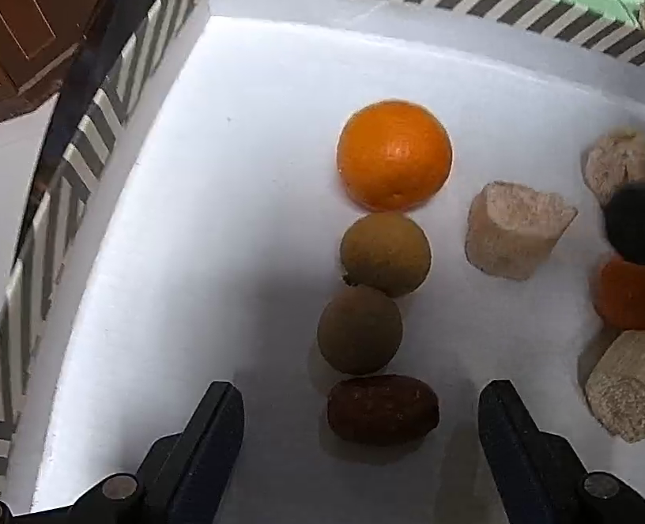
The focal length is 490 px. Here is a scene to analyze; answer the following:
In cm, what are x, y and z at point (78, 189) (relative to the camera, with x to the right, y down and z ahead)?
(-7.2, -2.1, 12.9)

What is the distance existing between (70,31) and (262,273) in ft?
4.50

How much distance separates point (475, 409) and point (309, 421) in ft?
0.15

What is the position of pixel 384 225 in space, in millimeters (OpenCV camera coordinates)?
(17, -10, 132)

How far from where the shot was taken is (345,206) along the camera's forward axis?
0.15 m

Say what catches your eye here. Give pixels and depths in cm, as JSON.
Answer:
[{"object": "dark red date", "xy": [381, 409], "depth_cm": 11.6}]

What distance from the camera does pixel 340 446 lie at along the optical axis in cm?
12.6

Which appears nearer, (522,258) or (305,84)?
(522,258)

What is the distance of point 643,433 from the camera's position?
11.2 centimetres

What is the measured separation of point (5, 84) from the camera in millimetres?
1094

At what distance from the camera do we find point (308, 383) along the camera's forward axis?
13.3 cm

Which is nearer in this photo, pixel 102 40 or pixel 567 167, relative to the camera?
pixel 567 167

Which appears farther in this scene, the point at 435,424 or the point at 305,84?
the point at 305,84

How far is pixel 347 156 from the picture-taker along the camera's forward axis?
135mm

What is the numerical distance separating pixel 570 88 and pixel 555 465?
164 millimetres

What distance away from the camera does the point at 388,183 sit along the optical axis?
13.4 centimetres

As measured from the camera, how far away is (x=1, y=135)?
118.3 cm

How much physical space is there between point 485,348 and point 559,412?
3.1 centimetres
